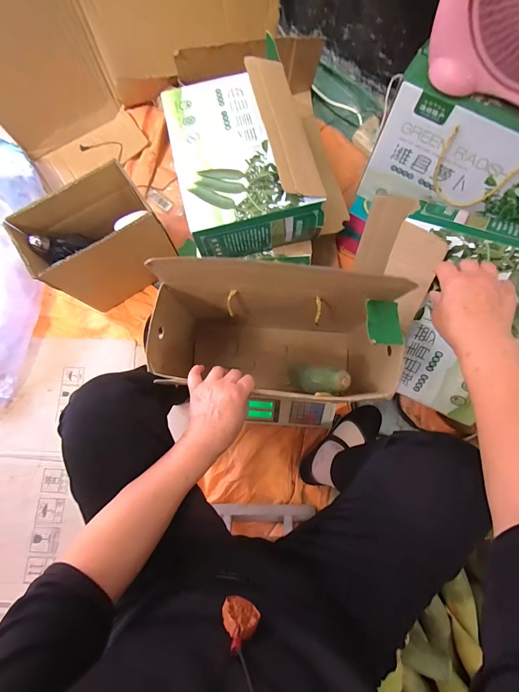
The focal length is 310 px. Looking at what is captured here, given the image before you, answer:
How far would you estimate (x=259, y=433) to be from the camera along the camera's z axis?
2.550 feet

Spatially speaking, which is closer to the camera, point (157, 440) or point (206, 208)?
point (157, 440)

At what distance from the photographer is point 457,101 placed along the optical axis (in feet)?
1.657

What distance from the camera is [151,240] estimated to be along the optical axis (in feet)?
2.236

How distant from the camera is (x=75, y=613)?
28.1 centimetres

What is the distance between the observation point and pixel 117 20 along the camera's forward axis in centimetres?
81.0

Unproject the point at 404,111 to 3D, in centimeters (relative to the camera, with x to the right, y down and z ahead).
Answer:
(25.4, -41.2, 55.1)

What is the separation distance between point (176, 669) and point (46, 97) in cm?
123.0

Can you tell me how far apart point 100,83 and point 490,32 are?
3.194 ft

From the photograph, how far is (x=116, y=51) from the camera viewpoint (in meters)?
0.859

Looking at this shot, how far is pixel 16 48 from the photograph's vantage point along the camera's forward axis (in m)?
0.737

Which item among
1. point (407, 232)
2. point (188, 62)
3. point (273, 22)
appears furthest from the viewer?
point (273, 22)

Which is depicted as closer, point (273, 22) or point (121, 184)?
point (121, 184)

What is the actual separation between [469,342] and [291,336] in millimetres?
414

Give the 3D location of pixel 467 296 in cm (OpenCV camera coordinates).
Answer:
(23.3, -5.5, 35.0)

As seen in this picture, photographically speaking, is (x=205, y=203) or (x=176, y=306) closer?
(x=176, y=306)

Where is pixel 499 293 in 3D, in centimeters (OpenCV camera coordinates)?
(26.6, -5.9, 34.7)

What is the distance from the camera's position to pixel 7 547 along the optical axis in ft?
2.441

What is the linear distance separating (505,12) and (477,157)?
0.187 m

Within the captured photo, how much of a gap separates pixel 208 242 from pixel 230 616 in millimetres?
587

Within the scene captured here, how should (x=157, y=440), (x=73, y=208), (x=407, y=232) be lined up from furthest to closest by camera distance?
(x=73, y=208), (x=407, y=232), (x=157, y=440)

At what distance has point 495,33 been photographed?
42.7cm

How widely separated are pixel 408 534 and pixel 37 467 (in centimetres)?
84.4
